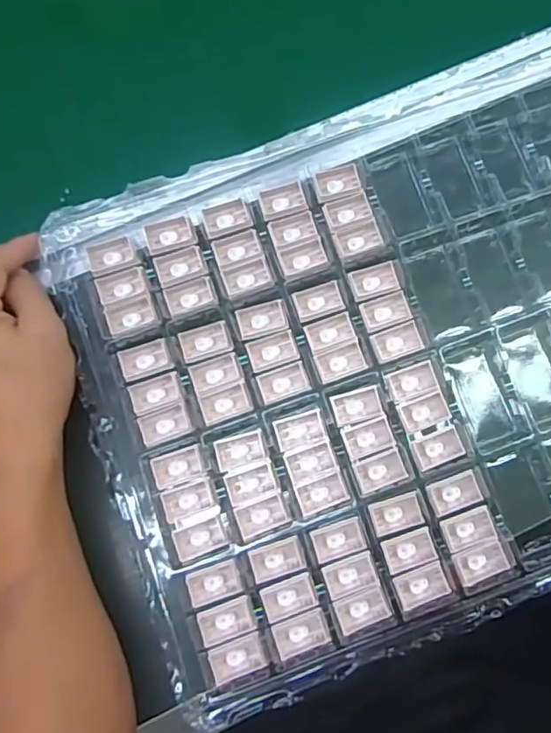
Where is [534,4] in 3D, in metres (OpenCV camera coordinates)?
(0.350, -0.488, 0.706)

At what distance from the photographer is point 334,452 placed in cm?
38.3

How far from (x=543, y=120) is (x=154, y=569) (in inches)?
17.10

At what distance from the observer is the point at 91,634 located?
1.174 ft

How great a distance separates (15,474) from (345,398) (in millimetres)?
207

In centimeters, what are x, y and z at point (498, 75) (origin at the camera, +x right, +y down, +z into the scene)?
(17.6, -22.9, 41.8)

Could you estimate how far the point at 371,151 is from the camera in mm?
408

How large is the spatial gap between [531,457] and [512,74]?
0.296 meters

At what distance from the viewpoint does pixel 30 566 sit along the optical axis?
358mm

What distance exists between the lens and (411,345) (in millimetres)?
393

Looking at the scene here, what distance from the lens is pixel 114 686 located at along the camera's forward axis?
354 millimetres

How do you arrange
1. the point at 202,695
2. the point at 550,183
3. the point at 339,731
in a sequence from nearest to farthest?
the point at 202,695 < the point at 550,183 < the point at 339,731

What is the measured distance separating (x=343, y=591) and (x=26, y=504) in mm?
203

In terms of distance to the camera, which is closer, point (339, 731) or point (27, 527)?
point (27, 527)

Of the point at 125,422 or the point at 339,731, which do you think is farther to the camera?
the point at 339,731

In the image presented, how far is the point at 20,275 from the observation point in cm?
40.9

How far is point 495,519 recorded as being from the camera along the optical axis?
0.363 m

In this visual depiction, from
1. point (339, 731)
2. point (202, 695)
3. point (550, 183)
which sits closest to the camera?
point (202, 695)

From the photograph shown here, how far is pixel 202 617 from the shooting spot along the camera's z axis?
38.2 cm

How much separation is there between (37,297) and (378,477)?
257 mm

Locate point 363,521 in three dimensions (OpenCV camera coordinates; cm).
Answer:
(6.1, 10.3, 37.2)

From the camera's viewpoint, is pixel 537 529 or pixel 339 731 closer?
pixel 537 529

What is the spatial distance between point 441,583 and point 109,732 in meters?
0.211
